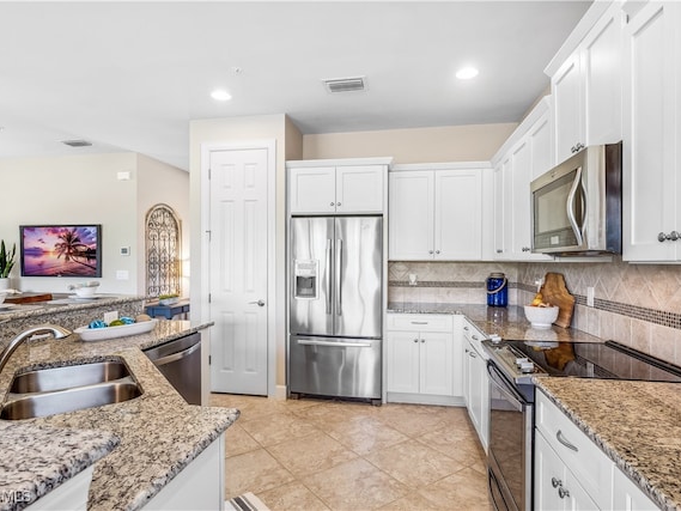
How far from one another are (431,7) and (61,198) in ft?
18.6

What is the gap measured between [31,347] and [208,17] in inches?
79.7

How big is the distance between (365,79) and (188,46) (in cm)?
128

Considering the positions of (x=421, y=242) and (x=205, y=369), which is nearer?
(x=205, y=369)

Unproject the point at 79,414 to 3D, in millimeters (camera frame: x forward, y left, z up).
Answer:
(1157, 767, -468)

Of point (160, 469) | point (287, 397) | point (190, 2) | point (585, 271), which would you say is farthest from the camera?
point (287, 397)

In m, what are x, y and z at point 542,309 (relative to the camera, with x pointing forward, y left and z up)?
(2.69, -1.34, -0.36)

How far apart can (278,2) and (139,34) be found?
37.0 inches

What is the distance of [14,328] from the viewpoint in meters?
2.01

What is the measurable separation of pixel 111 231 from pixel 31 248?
125cm

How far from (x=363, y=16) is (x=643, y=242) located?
1.83m

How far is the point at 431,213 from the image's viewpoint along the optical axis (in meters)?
3.80

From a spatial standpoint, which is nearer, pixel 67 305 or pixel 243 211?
pixel 67 305

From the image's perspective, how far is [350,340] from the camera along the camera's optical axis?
3620 mm

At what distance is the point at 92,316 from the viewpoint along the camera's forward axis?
255 cm

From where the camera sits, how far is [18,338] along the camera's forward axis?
1.40m

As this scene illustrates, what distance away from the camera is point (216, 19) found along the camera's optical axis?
228cm

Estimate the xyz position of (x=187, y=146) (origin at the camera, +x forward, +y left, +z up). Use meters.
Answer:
(5.09, 1.97, 1.40)

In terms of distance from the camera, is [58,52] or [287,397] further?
[287,397]

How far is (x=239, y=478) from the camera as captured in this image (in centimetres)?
239

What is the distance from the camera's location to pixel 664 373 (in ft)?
5.13

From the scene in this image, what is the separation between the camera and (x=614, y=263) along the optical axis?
220 cm

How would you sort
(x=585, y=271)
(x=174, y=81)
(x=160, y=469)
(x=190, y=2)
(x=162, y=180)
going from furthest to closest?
(x=162, y=180), (x=174, y=81), (x=585, y=271), (x=190, y=2), (x=160, y=469)
